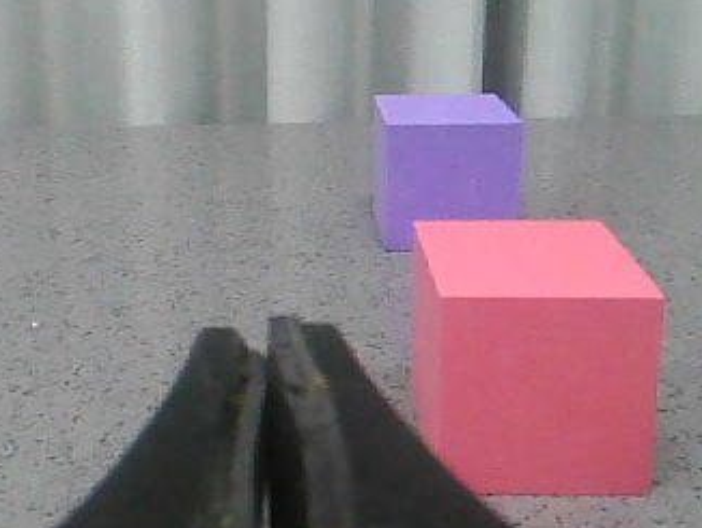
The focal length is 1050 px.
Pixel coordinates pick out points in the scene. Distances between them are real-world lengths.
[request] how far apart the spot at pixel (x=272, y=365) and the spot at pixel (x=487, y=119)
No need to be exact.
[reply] 0.38 metres or so.
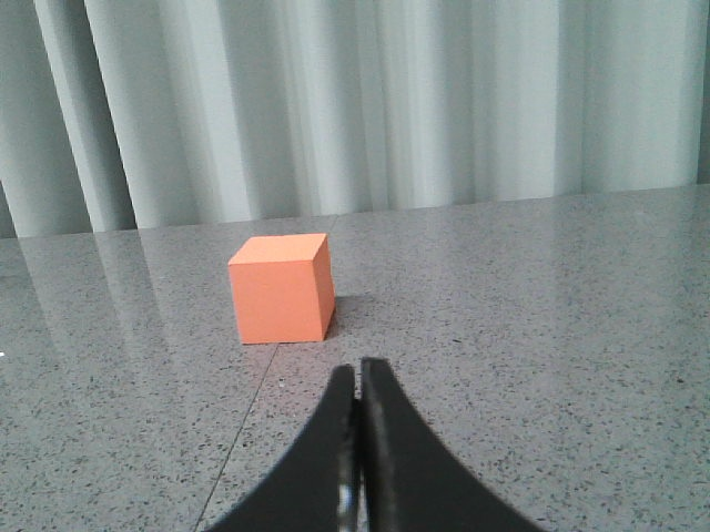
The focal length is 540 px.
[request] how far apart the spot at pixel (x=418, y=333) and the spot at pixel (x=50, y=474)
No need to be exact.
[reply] 0.23 metres or so.
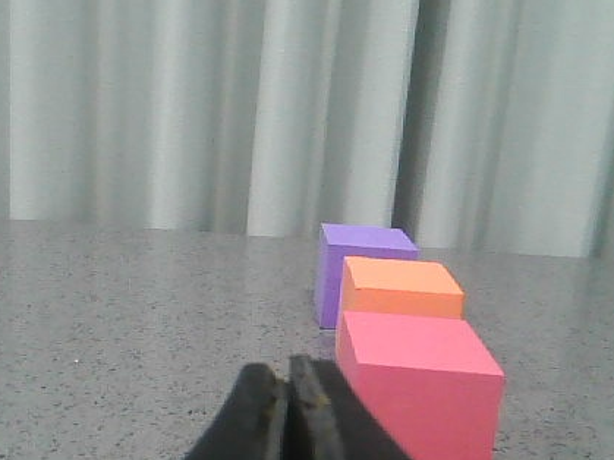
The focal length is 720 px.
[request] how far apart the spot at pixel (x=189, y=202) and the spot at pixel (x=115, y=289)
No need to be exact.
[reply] 0.21 metres or so.
